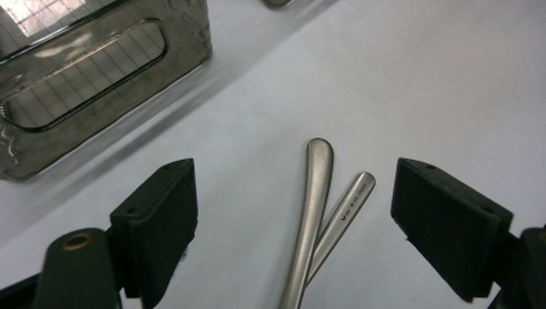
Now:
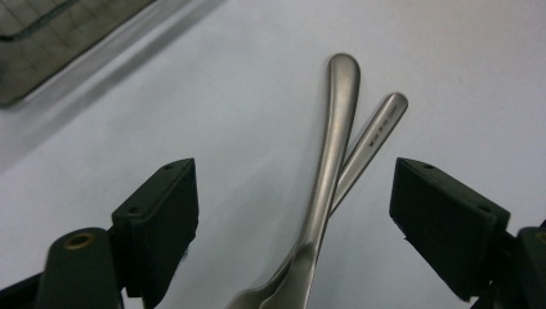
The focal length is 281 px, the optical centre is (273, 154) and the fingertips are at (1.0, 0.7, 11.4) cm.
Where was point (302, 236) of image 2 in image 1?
[283, 298]
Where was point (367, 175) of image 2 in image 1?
[341, 246]
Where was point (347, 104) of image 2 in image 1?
[322, 183]
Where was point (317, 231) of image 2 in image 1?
[294, 300]
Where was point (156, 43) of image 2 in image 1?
[160, 124]
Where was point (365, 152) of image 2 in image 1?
[338, 226]
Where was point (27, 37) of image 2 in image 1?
[53, 127]
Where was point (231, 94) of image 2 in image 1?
[222, 171]
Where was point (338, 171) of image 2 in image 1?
[314, 242]
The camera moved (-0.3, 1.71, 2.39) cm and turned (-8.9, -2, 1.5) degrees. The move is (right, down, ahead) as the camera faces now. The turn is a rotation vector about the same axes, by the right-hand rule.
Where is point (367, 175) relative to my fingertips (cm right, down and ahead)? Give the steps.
In image 1: (341, 246)
Lens distortion: small
With the camera's turn undone = (341, 246) rotated by (8.9, 2, -1.5) degrees = (351, 198)
Parallax in y = 198 - 175 = 23 px
Pixels from centre = 198 - 154 = 44 px
Depth = (focal length × move down - pixels from centre × move ahead) / parallax = (281 × 1.71 - 44 × 2.39) / 23 = (480.51 - 105.16) / 23 = 375.35 / 23 = 16.3 cm
Right of the camera = (x - centre x) × depth / focal length = (367 - 273) × 16.3 / 281 = 5.5 cm
Down from the camera = (y - centre y) × depth / focal length = (175 - 154) × 16.3 / 281 = 1.2 cm
From the fingertips = (right, down, depth) - fingertips = (5.5, 1.2, 16.3) - (1.0, 0.7, 11.4) = (4.5, 0.5, 4.9) cm
Between the fingers? no
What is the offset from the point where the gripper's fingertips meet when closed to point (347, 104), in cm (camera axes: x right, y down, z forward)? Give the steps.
In image 1: (322, 183)
Lens distortion: small
With the camera's turn undone = (322, 183) rotated by (8.9, 2, -1.5) degrees = (332, 138)
Parallax in y = 138 - 104 = 34 px
Pixels from centre = 138 - 154 = -16 px
Depth = (focal length × move down - pixels from centre × move ahead) / parallax = (281 × 1.71 - (-16) × 2.39) / 34 = (480.51 - (-38.24)) / 34 = 518.75 / 34 = 15.3 cm
Right of the camera = (x - centre x) × depth / focal length = (347 - 273) × 15.3 / 281 = 4.0 cm
Down from the camera = (y - centre y) × depth / focal length = (104 - 154) × 15.3 / 281 = -2.7 cm
From the fingertips = (right, down, depth) - fingertips = (4.0, -2.7, 15.3) - (1.0, 0.7, 11.4) = (3.0, -3.4, 3.9) cm
Between the fingers? no
